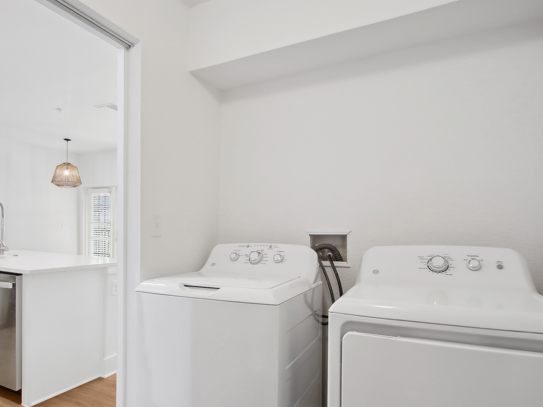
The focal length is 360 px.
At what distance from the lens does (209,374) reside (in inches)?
48.8

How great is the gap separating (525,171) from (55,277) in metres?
2.64

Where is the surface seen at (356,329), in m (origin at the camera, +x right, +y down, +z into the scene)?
(0.24, 0.37, 1.06)

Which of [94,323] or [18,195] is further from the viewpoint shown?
[18,195]

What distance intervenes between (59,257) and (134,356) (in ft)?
6.16

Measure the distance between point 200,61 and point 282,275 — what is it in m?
1.21

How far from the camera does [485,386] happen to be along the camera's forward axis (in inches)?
36.8

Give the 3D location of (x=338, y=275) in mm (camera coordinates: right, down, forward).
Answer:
(333, 372, 1876)

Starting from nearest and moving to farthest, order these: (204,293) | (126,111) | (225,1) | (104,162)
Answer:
(204,293) → (126,111) → (225,1) → (104,162)

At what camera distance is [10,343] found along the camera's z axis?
205 centimetres

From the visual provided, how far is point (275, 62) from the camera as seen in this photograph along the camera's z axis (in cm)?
193

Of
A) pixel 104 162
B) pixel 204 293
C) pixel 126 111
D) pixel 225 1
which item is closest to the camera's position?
pixel 204 293

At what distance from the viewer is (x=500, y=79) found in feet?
5.63

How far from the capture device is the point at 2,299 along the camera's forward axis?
2.11 metres

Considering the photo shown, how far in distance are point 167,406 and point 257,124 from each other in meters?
1.55

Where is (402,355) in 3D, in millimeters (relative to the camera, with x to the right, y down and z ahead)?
(346, 409, 990)

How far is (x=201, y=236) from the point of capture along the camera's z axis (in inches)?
79.5

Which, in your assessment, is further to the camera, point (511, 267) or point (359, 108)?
point (359, 108)

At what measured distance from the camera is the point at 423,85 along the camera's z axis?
184 centimetres

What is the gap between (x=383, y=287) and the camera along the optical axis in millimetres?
1385

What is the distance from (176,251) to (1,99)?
2822mm

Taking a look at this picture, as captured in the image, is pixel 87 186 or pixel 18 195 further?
pixel 87 186

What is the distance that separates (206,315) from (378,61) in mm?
1508
